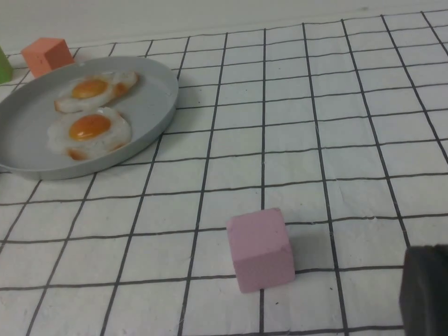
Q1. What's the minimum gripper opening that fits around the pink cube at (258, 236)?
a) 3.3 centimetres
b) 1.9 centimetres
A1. a

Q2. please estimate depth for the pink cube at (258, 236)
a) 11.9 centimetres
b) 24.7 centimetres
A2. b

